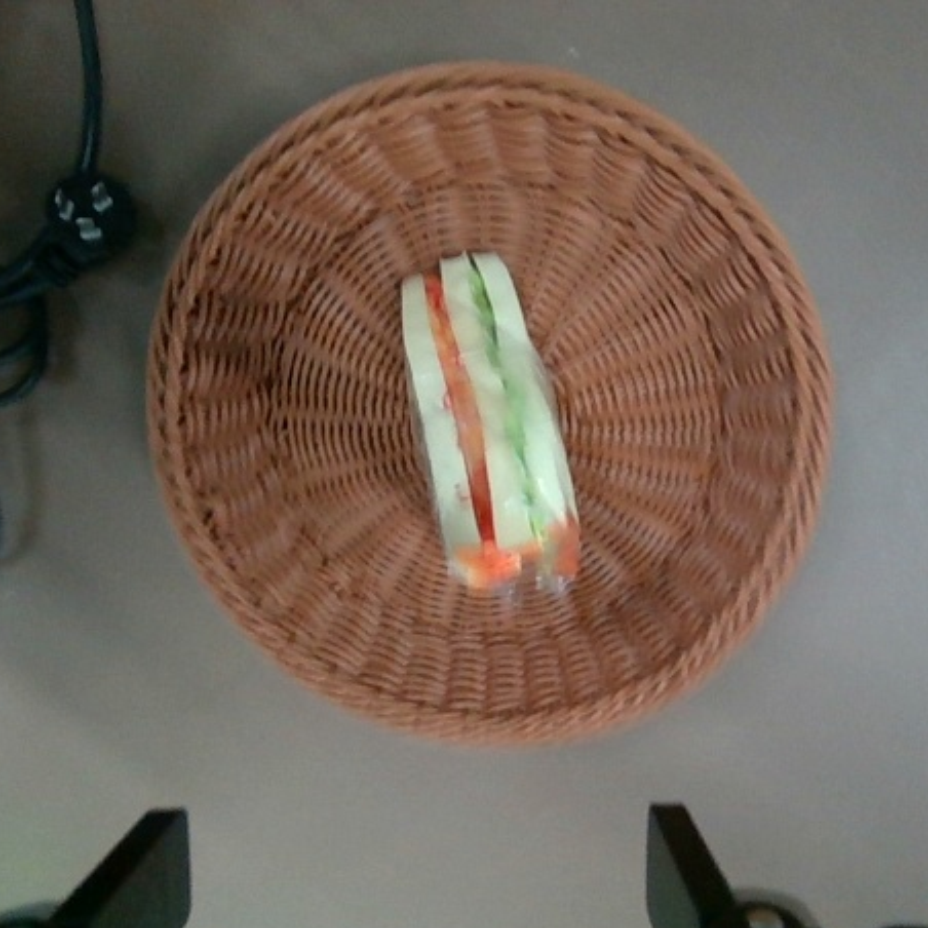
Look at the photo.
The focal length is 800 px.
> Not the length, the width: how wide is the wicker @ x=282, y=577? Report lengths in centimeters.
29.1 centimeters, roughly.
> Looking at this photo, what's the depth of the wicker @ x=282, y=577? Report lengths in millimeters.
That's 383 millimeters.
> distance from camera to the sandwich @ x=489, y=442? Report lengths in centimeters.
It's about 29.0 centimeters away.
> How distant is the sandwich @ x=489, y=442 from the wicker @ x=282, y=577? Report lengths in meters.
It comes to 0.152 meters.
